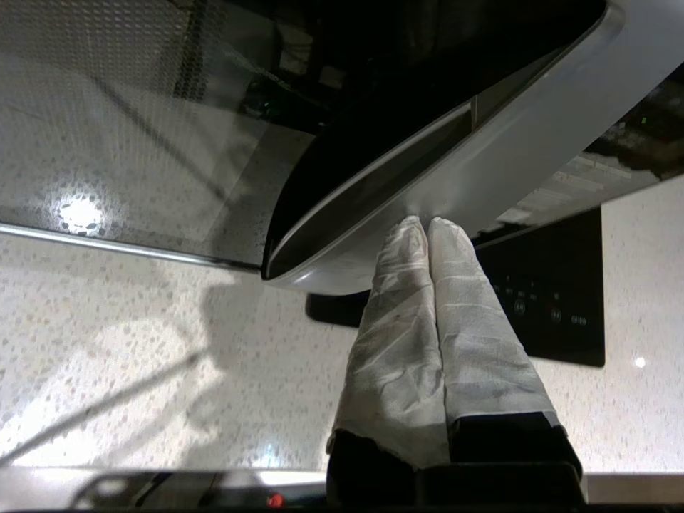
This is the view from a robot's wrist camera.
Input: Distance of the surface at (66, 387) from camera < 60 centimeters?
Output: Yes.
Input: whats closer to the camera the surface at (668, 263) or the surface at (301, 434)
Output: The surface at (301, 434).
Input: What is the true 3D distance from the surface at (301, 434) to the surface at (150, 448) in cm?
Output: Around 9.2 centimeters.
Input: Camera distance of the surface at (150, 448) in cm?
Output: Around 27.7 centimeters.
Input: Checking: how far is the surface at (66, 387) from the surface at (668, 263) in cm?
Output: Around 60.8 centimeters.
Input: Distance of the surface at (635, 258) from the lens in cm?
Output: Around 50.0 centimeters.
